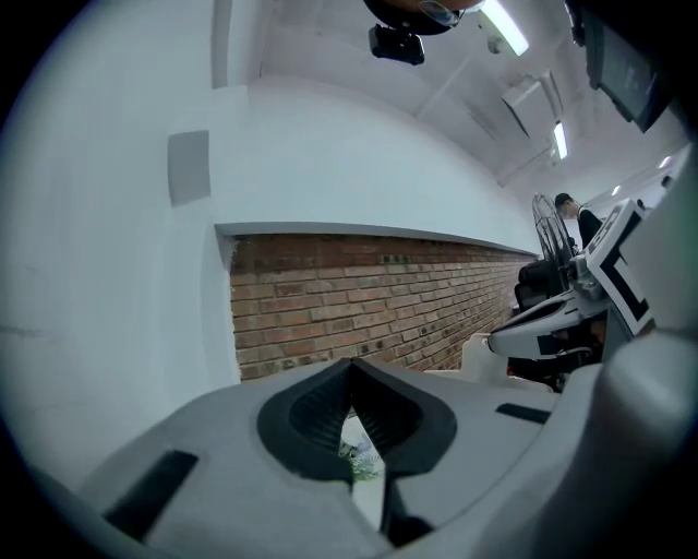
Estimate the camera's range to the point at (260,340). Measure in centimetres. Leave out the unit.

55.2

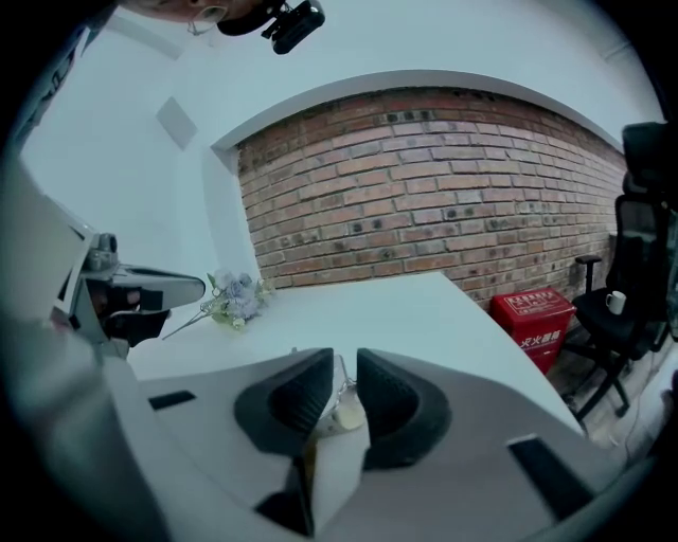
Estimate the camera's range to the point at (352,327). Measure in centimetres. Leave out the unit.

23.6

